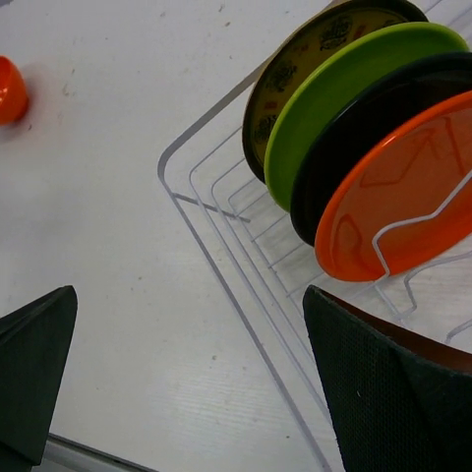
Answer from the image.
> To tow the dark plate seen at [429, 81] closer to the centre of the photo, which side of it should the rope be tied to, right or left?
left
> If the camera pans left, does the lime green plate seen at [393, 46] leave the frame later or earlier than whatever is at the centre right now?
earlier
> Suppose the image were accidentally flipped top-to-bottom. On which side of centre would the orange plate seen at [400, 182] then be, left or right?
right
